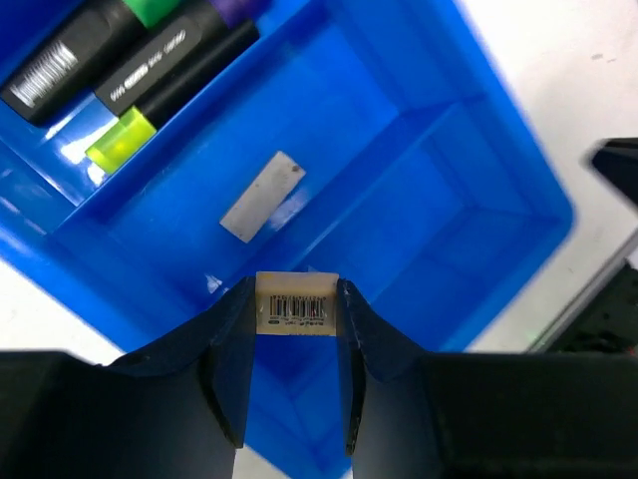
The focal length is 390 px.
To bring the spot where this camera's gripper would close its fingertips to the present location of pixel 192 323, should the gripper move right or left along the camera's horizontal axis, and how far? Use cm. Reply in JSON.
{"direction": "left", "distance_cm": 2.4}

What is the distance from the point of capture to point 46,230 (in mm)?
153

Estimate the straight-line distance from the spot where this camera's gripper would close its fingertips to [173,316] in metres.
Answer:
0.082

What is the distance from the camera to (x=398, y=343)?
0.278 ft

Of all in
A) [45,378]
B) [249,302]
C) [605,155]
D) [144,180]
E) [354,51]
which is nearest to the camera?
[45,378]

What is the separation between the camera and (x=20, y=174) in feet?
0.595

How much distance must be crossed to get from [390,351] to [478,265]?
0.167 m

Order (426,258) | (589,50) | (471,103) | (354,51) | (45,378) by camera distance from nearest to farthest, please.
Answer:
1. (45,378)
2. (471,103)
3. (354,51)
4. (426,258)
5. (589,50)

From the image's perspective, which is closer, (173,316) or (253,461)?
(173,316)

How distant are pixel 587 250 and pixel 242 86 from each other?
1.008 ft

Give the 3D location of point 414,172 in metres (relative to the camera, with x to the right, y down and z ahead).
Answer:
(0.068, -0.047, 0.260)

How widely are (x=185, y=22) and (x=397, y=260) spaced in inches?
7.38

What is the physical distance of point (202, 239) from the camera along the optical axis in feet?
0.748

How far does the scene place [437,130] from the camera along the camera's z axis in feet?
0.754

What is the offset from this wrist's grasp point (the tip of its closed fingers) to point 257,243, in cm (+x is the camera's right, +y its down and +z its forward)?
(-2.7, -1.6, 8.8)

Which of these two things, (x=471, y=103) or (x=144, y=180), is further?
(x=144, y=180)

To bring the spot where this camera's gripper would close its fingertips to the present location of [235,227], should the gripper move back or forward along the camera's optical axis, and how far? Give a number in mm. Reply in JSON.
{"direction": "forward", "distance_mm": 72}

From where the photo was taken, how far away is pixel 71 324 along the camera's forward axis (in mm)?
221

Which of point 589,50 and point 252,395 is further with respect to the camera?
point 589,50

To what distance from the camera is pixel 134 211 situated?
0.702 feet

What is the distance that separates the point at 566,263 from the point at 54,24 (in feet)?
1.260

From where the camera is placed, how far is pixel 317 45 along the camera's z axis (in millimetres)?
226

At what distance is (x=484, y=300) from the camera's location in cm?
20.3

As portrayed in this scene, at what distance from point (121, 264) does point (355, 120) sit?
15.7 cm

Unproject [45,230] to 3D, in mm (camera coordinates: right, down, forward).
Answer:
(-104, -5, 152)

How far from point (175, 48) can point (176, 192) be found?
2.89 inches

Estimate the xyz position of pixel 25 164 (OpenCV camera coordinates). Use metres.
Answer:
(-0.142, -0.039, 0.193)
